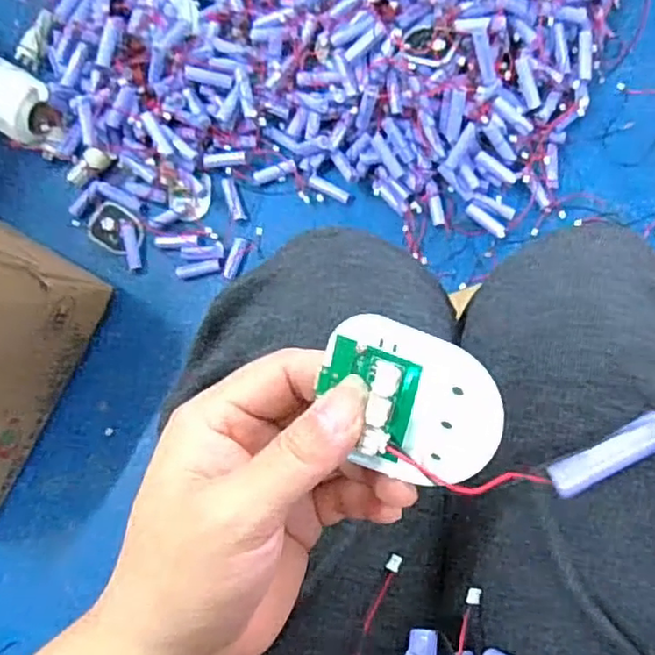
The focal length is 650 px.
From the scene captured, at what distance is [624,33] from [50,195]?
698 millimetres

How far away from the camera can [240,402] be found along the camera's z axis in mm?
208

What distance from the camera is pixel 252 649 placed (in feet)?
0.69

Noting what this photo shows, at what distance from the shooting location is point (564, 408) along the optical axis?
0.870 feet

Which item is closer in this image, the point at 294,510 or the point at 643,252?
the point at 294,510

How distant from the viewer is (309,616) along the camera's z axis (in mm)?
282

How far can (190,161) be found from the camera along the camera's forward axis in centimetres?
78.1

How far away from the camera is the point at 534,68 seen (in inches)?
26.88

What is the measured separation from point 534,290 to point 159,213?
1.989 ft

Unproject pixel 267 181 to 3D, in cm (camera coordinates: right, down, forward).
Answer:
(-6.4, -16.3, 78.9)

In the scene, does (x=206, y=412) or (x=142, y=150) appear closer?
(x=206, y=412)

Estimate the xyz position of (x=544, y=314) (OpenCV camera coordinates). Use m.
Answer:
(0.094, -0.005, 0.275)

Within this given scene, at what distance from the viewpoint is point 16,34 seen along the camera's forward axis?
868 millimetres

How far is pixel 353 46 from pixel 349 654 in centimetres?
61.4

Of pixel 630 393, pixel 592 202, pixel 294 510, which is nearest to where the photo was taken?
pixel 294 510

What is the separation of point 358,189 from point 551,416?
535 millimetres

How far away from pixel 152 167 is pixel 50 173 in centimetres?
15.1

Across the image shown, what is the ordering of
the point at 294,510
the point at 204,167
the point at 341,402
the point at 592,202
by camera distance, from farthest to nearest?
the point at 204,167 > the point at 592,202 > the point at 294,510 > the point at 341,402

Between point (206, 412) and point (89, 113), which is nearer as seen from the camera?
point (206, 412)

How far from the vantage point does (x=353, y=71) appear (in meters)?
0.73

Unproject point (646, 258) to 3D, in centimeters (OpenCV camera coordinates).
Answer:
(14.1, -3.0, 27.8)

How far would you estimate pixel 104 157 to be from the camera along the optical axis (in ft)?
2.67

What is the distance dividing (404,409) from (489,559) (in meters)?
0.14
